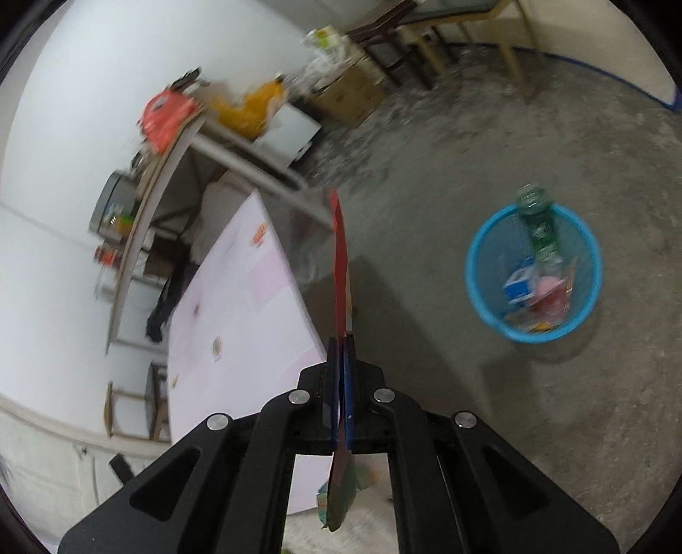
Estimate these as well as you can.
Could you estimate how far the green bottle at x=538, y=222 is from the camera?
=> approximately 327 mm
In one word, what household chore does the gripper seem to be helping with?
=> Cleanup
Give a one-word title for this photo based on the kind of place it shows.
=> Room
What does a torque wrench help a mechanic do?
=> It helps a mechanic tighten a bolt or nut to a set amount of turning force.
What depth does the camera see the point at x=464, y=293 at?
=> approximately 625 mm
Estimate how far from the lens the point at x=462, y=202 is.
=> approximately 701 mm
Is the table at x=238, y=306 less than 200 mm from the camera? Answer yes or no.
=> no
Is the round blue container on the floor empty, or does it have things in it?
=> It has several things in it, including a green bottle.
